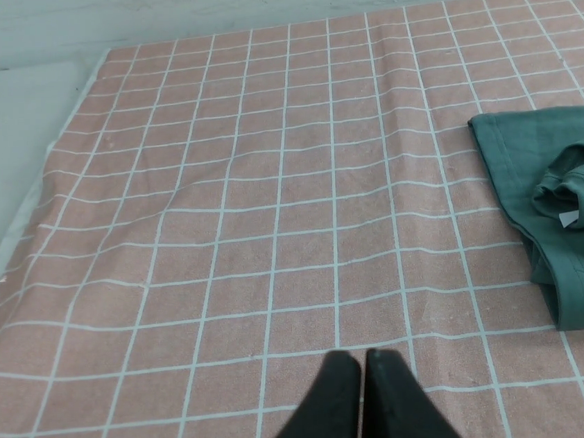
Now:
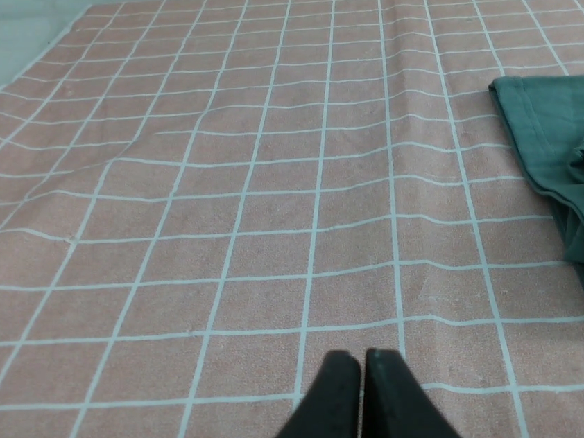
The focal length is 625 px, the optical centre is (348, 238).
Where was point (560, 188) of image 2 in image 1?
[526, 222]
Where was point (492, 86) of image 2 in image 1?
[470, 122]
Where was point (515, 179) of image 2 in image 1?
[492, 209]
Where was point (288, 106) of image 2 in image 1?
[301, 148]
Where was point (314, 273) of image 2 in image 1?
[340, 302]
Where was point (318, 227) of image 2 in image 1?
[338, 262]
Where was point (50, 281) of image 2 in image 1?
[134, 321]
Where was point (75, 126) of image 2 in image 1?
[123, 178]
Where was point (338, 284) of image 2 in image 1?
[360, 310]
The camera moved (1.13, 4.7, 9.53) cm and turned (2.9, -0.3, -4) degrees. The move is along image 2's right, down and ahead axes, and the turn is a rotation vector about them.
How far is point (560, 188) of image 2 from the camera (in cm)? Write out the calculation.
In image 1: (526, 222)
Lens distortion: small
With the camera's turn undone = (526, 222) rotated by (-2.9, 0.3, 4) degrees = (529, 266)
Parallax in y = 266 - 188 = 78 px
Pixels from centre = 266 - 238 = 28 px
Depth = (focal length * move down - pixels from centre * move ahead) / parallax = (625 * 4.7 - 28 * 9.53) / 78 = (2937.5 - 266.84) / 78 = 2670.66 / 78 = 34.2 cm
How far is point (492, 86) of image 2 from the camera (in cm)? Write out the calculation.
In image 1: (470, 122)
Lens distortion: small
With the camera's turn undone = (470, 122) rotated by (-2.9, 0.3, 4) degrees = (479, 163)
Parallax in y = 163 - 86 = 77 px
Pixels from centre = 163 - 238 = -75 px
Depth = (focal length * move down - pixels from centre * move ahead) / parallax = (625 * 4.7 - (-75) * 9.53) / 77 = (2937.5 - (-714.75)) / 77 = 3652.25 / 77 = 47.4 cm
